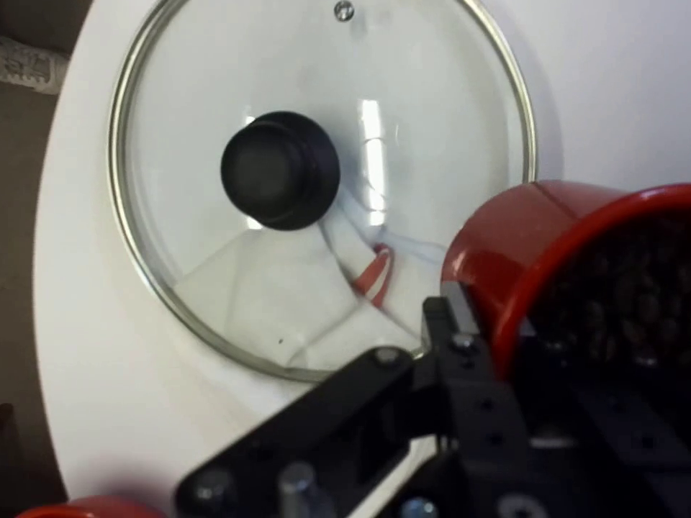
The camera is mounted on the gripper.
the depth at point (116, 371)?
39.9cm
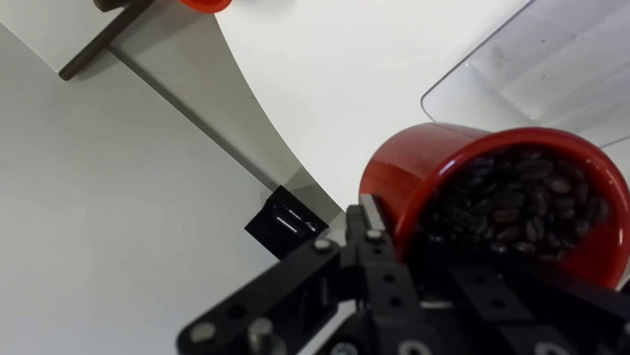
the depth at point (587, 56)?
23.4cm
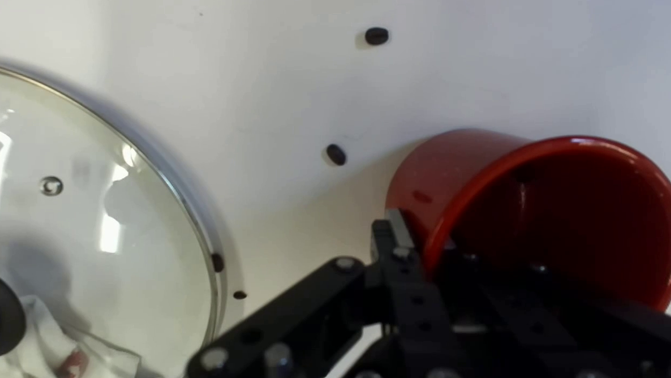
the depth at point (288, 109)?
19.7cm
